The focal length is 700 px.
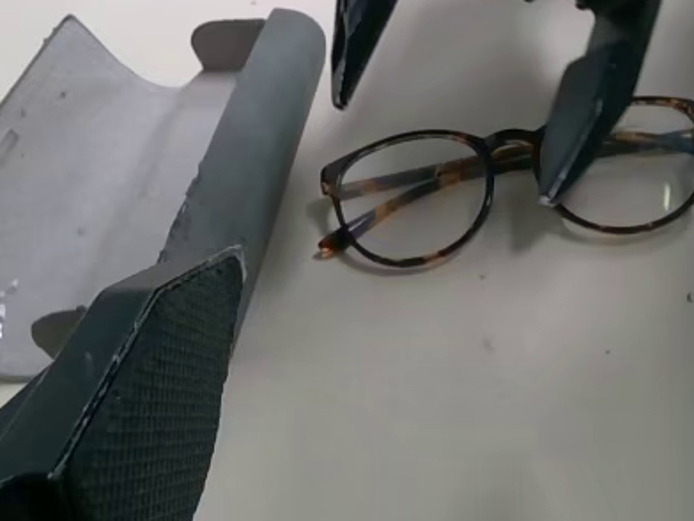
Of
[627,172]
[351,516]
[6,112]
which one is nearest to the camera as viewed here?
[351,516]

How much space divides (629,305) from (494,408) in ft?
0.155

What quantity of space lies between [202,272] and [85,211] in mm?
209

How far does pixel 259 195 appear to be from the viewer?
241 millimetres

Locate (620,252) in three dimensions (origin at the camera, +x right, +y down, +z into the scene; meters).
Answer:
(0.080, -0.002, 0.199)

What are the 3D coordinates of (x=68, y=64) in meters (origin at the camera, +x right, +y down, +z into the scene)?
(-0.120, -0.085, 0.309)

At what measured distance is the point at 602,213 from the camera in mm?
210

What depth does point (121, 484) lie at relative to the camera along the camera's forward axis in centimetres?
6.8

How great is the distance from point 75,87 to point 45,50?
0.019 meters

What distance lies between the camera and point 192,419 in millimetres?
85

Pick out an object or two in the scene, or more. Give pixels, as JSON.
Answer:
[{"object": "glasses", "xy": [484, 186]}]

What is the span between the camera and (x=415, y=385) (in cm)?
19.3

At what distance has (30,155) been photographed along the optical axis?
0.958 ft

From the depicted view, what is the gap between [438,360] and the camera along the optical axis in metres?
0.196

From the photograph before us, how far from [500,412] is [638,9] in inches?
4.90

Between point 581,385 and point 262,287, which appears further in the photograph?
point 262,287

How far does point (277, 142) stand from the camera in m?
0.255

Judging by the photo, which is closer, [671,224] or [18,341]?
[671,224]
